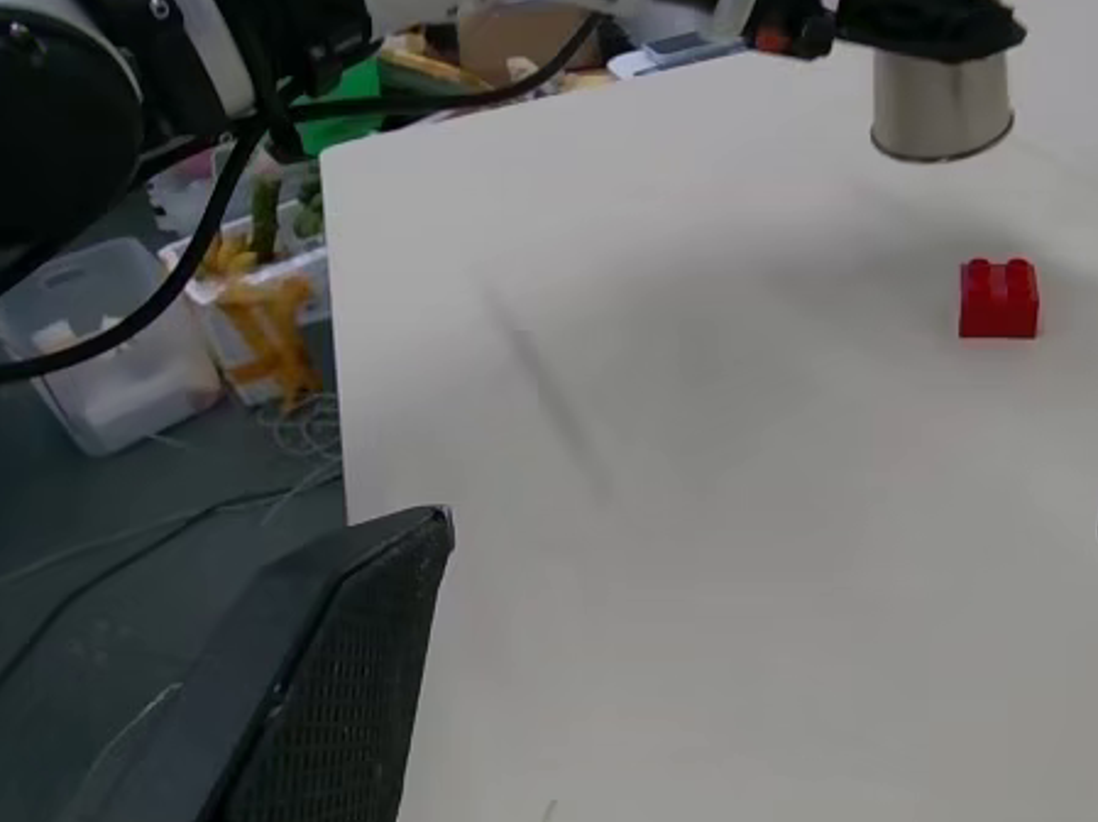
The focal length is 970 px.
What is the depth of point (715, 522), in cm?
32.9
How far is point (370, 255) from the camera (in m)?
0.521
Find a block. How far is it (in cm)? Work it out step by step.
Position in the image: (1001, 299)
Edges: (959, 298), (1038, 298)
Apparent span = 1038 - 959 = 79 px
Physical span: about 3.0 cm
Distance from the camera = focal length * physical span / apparent span = 970 * 3.0 / 79 = 36.8 cm
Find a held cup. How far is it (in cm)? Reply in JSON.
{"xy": [937, 74], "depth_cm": 37.8}
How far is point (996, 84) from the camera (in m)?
0.388
